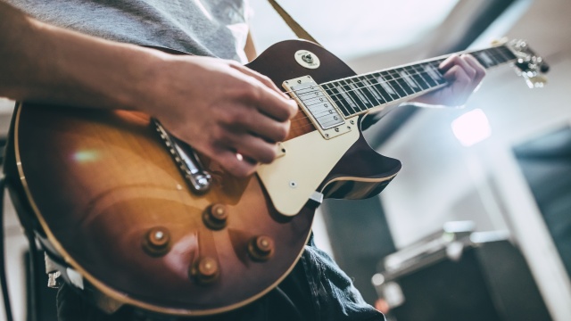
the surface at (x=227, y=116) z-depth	29 inches
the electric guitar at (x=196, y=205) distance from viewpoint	31 inches
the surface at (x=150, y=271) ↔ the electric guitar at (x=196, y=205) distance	5 inches
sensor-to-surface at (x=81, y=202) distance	28 inches
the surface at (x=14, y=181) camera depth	27 inches
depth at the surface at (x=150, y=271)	27 inches
